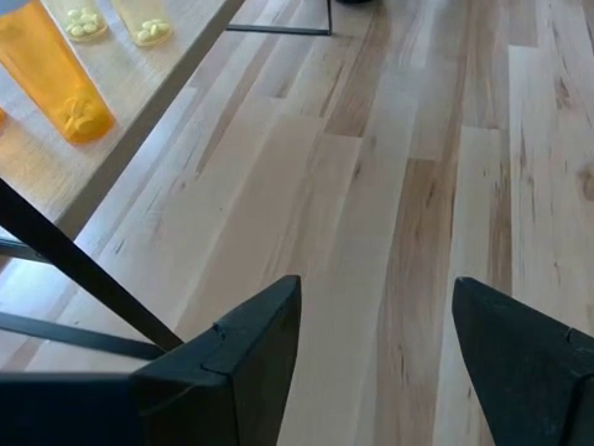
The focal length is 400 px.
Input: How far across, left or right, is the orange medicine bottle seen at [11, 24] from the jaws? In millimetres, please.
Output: That's 131 mm to the left.
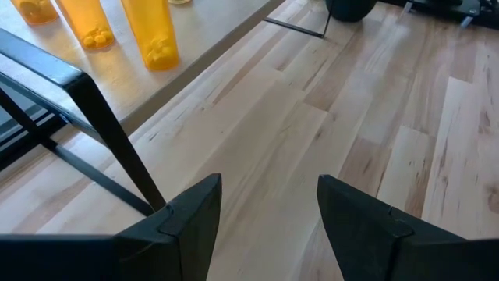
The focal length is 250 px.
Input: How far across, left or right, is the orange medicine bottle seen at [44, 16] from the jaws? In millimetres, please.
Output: That's 167 mm to the left.
